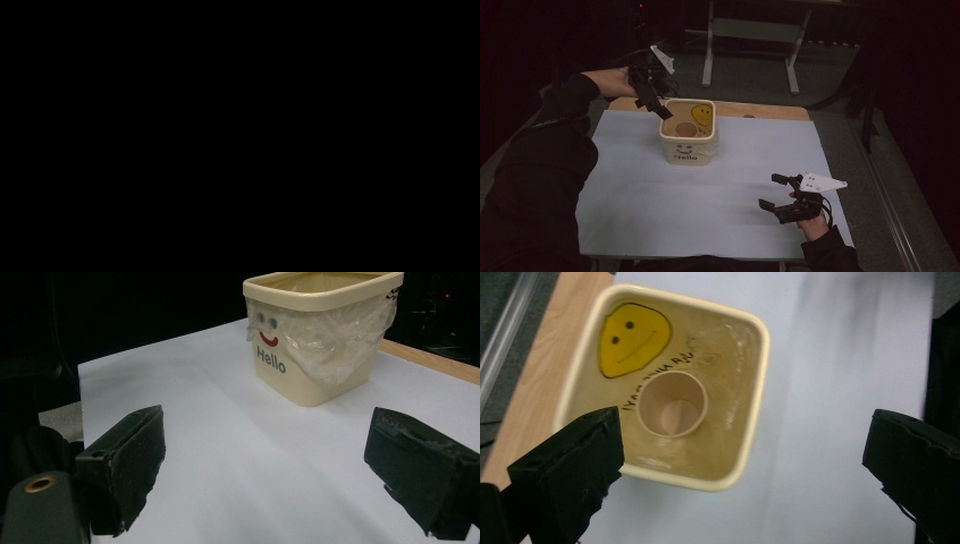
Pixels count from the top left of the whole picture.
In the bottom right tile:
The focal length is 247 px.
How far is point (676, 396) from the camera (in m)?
0.325
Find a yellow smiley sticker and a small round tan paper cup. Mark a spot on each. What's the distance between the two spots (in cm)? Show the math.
Yellow smiley sticker: at (634, 339), depth ≈ 25.4 cm
Small round tan paper cup: at (672, 404), depth ≈ 33.7 cm
Gap across the image ≈ 7.0 cm
Depth gap = 33.7 - 25.4 = 8.3 cm
Distance = √(gap across the image² + depth gap²) = √(7.0² + 8.3²) = 10.9 cm
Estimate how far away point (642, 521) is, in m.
0.316
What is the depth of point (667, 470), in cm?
20.3
